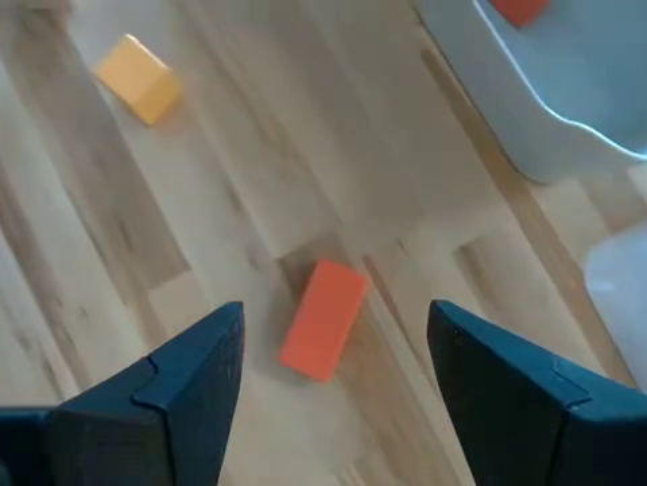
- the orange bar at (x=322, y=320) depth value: 23 cm
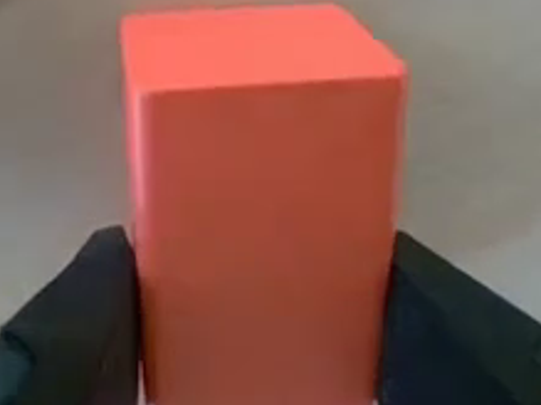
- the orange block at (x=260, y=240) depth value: 9 cm
